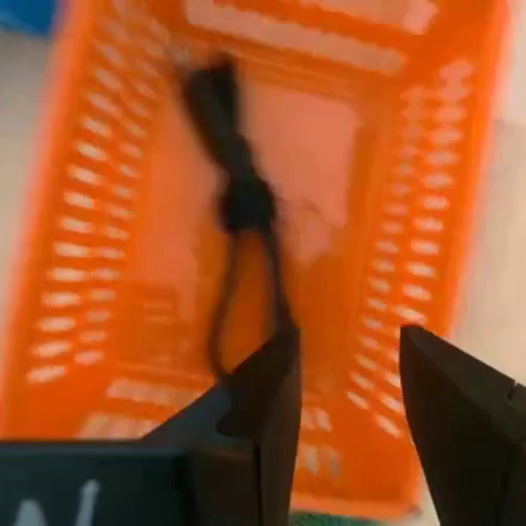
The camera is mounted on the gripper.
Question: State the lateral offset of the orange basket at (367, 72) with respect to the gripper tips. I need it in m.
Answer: That's 0.012 m to the right.

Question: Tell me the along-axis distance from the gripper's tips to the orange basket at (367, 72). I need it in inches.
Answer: 4.0 in in the pointing direction.

